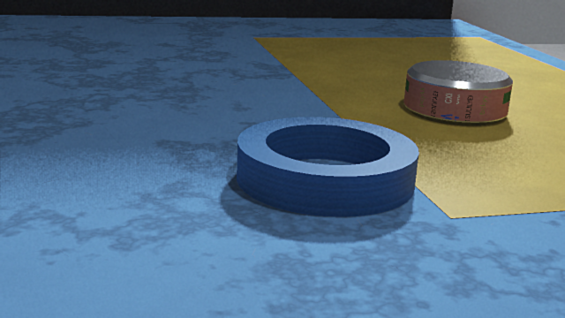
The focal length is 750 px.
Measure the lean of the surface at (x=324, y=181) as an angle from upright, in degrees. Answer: 0 degrees
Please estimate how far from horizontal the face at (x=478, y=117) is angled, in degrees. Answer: 90 degrees
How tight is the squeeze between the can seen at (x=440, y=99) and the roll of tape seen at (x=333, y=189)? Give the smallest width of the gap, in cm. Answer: 10.7 cm
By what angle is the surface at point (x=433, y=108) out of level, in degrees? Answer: 90 degrees
